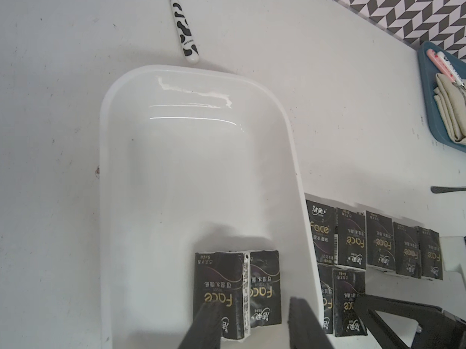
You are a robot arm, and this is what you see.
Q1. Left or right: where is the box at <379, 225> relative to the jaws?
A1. Easy: right.

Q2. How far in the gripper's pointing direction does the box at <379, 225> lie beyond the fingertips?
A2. That'd be 19.8 centimeters.

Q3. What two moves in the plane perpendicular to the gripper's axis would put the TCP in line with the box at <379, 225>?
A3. Move 19.1 centimeters right and 14.2 centimeters down.

